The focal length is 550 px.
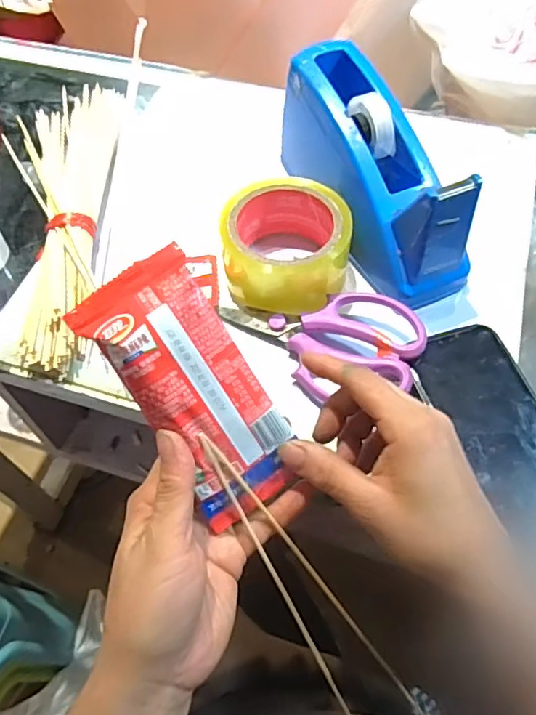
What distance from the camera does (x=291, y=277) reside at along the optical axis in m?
0.423

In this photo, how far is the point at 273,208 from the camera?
465mm

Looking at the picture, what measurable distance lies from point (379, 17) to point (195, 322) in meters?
0.985

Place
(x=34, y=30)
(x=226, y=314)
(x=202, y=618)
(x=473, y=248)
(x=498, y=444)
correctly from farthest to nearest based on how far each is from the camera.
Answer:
(x=34, y=30)
(x=473, y=248)
(x=226, y=314)
(x=498, y=444)
(x=202, y=618)

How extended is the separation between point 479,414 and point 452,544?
136 millimetres

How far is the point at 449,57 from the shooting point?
72.0 cm

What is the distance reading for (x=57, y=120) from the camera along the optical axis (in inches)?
22.07

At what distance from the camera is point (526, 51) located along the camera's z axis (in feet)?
2.340

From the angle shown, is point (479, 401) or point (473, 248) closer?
point (479, 401)

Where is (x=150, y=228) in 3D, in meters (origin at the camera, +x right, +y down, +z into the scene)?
(-0.106, -0.117, 0.503)

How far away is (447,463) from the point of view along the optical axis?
0.268m

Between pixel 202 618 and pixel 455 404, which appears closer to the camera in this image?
pixel 202 618

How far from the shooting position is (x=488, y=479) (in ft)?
1.160

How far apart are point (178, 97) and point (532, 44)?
0.467 m

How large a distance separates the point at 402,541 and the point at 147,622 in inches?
4.79

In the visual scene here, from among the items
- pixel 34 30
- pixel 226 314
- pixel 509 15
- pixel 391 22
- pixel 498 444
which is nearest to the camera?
pixel 498 444

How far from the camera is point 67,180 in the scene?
19.56 inches

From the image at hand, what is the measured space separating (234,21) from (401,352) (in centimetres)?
61.5

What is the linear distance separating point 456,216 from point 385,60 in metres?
0.811

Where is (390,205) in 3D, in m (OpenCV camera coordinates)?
(0.093, -0.116, 0.422)

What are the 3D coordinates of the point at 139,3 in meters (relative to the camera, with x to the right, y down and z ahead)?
(-0.173, -0.476, 0.745)

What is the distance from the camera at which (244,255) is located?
1.345ft

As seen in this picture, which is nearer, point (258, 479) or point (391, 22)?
point (258, 479)
